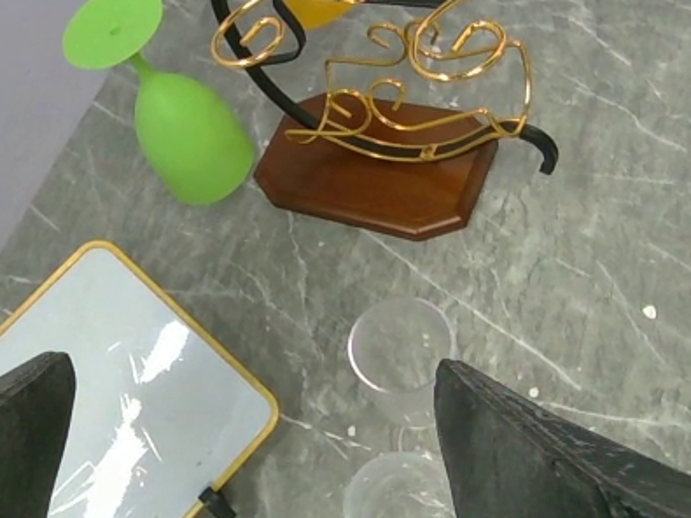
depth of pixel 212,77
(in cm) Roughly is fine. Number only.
77
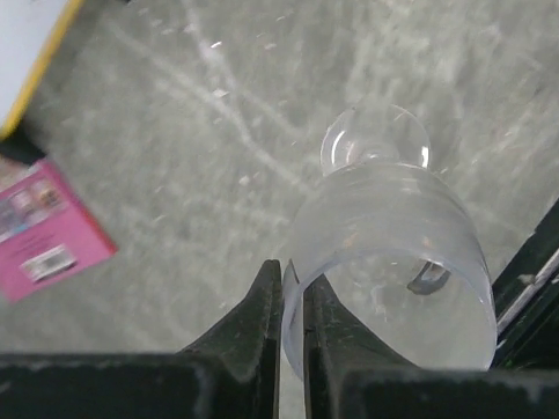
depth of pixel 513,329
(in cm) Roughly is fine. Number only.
37
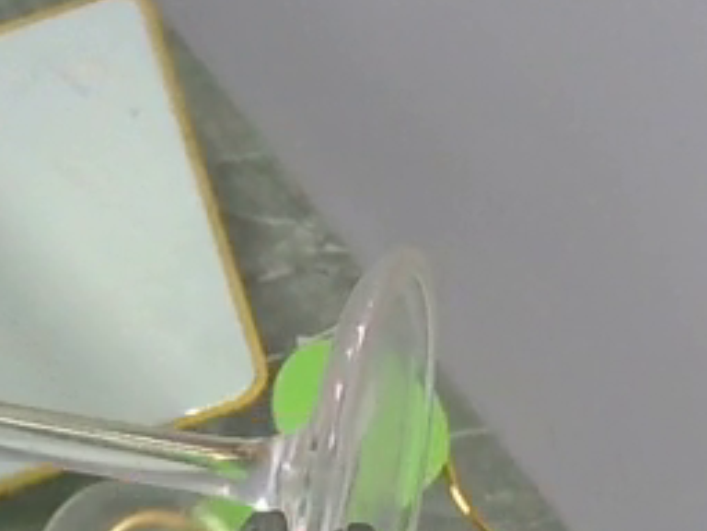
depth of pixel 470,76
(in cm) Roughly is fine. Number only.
73
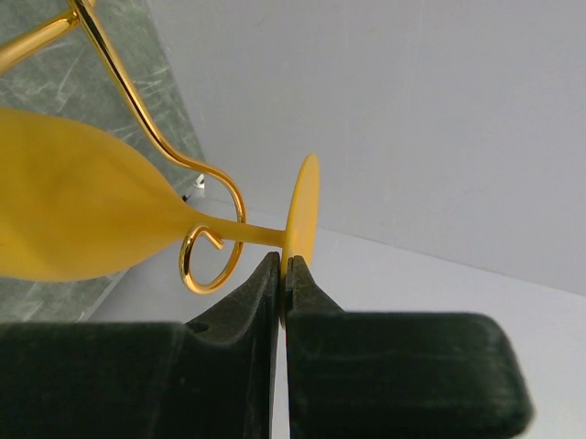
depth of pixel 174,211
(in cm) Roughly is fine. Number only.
18
